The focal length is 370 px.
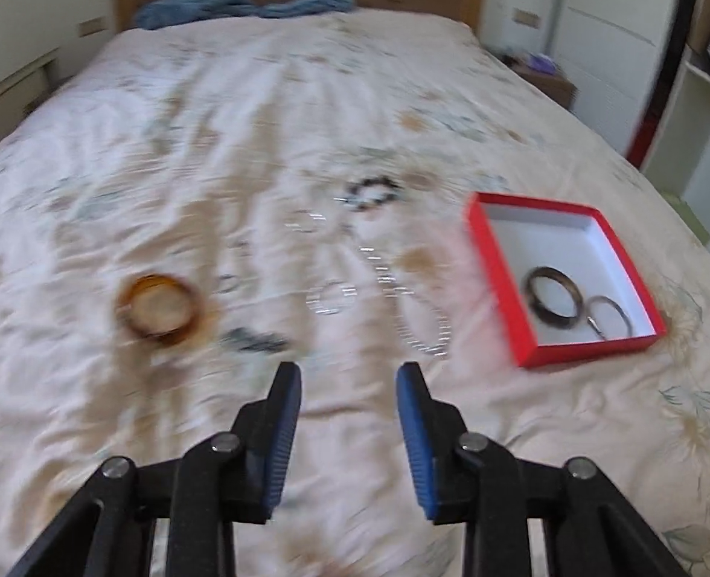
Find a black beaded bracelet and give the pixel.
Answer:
(374,193)

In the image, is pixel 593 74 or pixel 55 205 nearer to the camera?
pixel 55 205

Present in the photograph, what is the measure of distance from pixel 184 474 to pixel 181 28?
1.556m

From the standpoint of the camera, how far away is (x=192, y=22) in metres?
1.059

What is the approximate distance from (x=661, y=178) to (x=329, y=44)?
163.7 centimetres

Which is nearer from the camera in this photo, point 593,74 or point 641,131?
point 641,131

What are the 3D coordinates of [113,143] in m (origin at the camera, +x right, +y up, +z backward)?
(-0.445, 0.263, -0.540)

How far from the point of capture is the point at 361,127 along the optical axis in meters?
0.588

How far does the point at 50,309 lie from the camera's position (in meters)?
0.288

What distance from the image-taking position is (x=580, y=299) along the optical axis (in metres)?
0.360

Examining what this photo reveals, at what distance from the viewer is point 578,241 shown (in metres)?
0.434

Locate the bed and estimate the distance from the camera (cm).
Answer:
(246,110), 58.6 cm

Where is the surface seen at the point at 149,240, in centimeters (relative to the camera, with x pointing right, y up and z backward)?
(-22.0, 4.9, -35.1)

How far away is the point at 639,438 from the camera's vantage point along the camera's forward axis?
0.808 feet

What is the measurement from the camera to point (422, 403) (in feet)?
0.317

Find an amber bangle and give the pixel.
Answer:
[162,311]

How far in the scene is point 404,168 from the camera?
501 millimetres

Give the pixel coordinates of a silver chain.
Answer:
(403, 304)

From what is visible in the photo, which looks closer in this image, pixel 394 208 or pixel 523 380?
pixel 523 380

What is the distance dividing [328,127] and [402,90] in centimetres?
27.7

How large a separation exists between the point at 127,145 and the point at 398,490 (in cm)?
62.9
